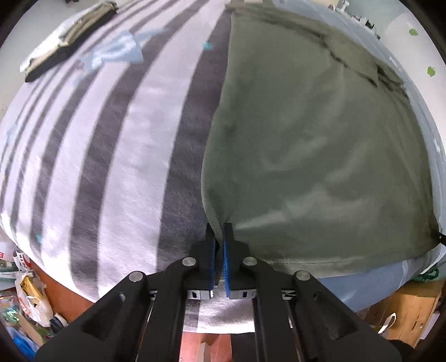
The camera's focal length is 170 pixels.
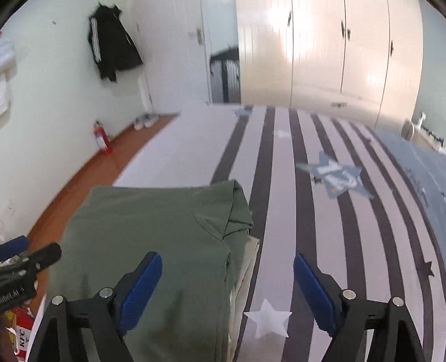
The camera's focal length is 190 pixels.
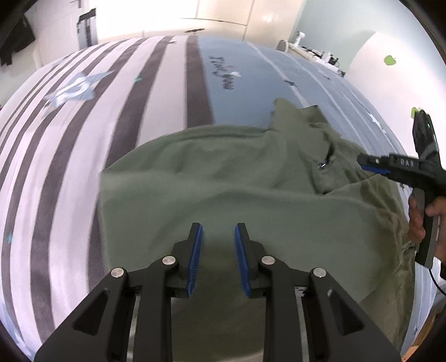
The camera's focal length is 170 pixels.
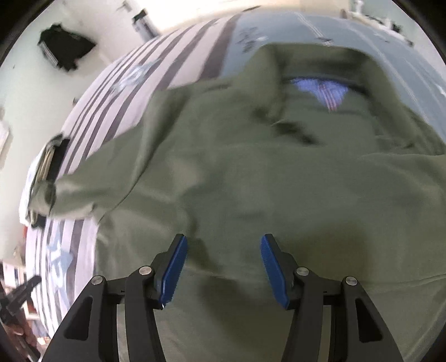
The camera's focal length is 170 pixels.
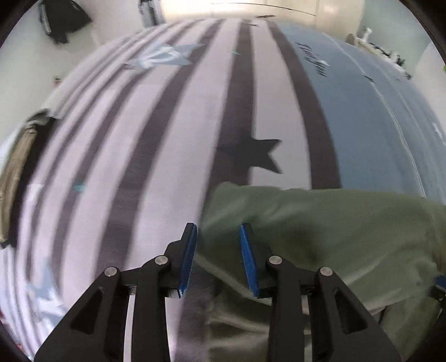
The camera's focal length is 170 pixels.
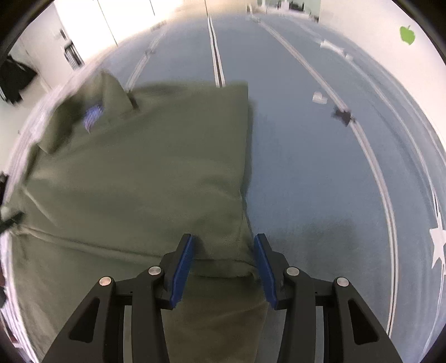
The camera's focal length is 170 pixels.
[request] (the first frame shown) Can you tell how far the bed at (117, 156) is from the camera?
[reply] around 11.8 centimetres
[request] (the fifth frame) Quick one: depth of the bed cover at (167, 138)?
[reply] around 14.4 centimetres
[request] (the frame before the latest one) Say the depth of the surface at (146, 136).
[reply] around 14.4 centimetres
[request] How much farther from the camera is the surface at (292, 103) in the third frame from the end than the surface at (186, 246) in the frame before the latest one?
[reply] 6.4 centimetres
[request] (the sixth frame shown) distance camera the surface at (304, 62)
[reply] around 23.6 centimetres
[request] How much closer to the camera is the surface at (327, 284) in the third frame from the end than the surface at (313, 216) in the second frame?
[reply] 26.1 centimetres
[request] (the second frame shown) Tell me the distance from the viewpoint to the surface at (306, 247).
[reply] around 27.7 centimetres
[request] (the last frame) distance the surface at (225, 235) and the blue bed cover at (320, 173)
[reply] around 10.3 centimetres
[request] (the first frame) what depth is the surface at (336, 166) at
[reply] around 13.4 centimetres
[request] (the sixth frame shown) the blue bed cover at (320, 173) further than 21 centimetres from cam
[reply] no
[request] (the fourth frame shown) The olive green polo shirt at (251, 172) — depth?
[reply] around 13.4 centimetres
